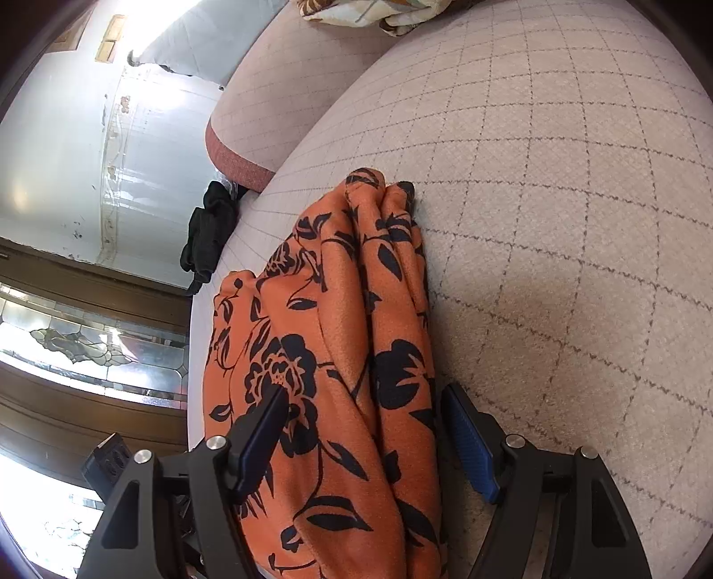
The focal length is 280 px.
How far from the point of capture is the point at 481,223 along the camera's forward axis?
0.128 m

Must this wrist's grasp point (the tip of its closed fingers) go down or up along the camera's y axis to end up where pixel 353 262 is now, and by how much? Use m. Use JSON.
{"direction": "up", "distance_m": 0.058}

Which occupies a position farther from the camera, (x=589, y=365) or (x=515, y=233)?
(x=515, y=233)

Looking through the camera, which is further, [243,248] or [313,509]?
[243,248]

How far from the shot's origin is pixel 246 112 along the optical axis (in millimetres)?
403

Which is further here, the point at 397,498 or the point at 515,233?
the point at 515,233

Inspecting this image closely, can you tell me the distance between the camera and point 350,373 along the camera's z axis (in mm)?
103

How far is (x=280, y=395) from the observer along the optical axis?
107 mm

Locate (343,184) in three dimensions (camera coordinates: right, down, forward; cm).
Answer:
(-1.1, -7.8, 15.9)

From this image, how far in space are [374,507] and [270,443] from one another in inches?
1.76

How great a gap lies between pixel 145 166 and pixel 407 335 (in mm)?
898

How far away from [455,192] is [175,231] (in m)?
0.998

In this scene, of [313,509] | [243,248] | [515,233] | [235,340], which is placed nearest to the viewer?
[313,509]

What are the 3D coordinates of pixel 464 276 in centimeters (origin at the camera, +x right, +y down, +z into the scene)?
(5.1, -1.7, 12.9)

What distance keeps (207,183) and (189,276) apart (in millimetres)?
510

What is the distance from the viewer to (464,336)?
12.1 cm

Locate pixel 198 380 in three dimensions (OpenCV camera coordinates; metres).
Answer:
(-0.408, 0.178, 0.595)

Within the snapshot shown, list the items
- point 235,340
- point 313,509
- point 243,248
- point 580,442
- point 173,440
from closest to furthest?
point 580,442 < point 313,509 < point 235,340 < point 243,248 < point 173,440

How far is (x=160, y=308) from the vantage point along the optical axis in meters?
0.998

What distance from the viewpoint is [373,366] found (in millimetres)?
109

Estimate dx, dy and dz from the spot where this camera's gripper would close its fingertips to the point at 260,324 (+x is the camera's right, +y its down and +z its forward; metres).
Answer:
(-0.071, -0.026, 0.055)

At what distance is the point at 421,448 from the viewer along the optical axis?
0.289ft

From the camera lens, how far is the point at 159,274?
965 millimetres

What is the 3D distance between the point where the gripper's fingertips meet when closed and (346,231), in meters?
0.075

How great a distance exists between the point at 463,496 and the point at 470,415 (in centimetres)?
4.6

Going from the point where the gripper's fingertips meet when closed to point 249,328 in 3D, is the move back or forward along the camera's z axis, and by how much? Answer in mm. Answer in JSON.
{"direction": "forward", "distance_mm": 70}
